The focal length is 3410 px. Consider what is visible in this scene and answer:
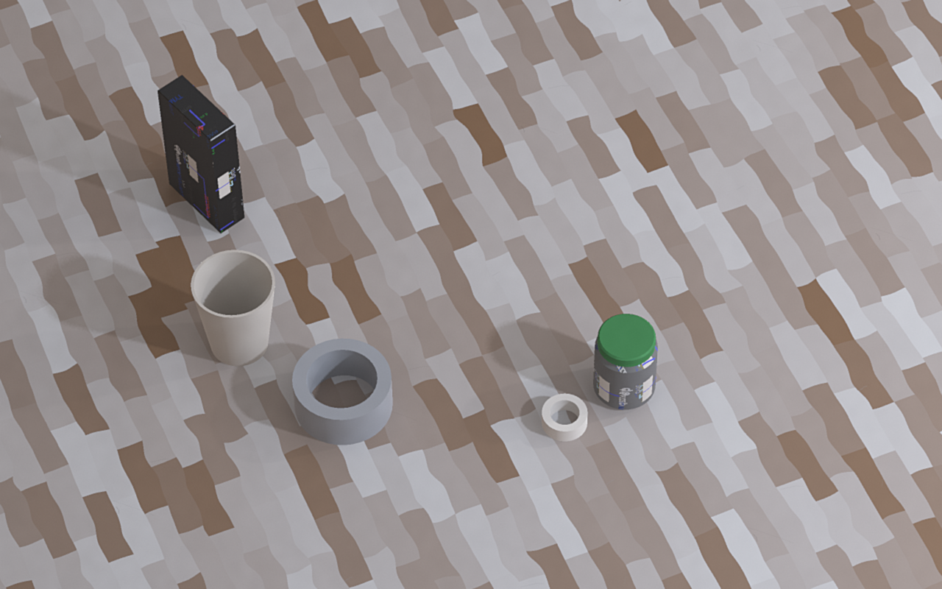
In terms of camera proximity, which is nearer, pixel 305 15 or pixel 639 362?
pixel 639 362

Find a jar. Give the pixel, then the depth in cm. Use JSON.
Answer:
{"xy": [625, 361], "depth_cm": 359.5}

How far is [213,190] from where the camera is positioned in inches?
147.83

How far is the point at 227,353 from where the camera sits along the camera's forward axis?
3.69m

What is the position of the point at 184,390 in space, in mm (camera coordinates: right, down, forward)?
(-310, 104, 3688)

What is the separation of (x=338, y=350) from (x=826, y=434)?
0.53 metres

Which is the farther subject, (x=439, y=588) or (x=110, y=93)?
(x=110, y=93)

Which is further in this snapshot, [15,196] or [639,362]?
[15,196]

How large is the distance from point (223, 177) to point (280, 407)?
26.8 cm

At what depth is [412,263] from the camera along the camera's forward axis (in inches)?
149.10

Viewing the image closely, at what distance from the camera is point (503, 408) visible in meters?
3.67

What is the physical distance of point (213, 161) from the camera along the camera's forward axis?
3709mm

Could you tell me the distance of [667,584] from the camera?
11.611ft

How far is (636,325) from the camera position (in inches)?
142.45

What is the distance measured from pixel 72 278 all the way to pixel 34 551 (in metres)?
0.35

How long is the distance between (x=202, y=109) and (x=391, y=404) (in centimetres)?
38.2

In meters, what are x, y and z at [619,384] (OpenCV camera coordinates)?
(0.158, 0.096, 3.626)

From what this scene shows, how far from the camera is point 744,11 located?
4.00 metres
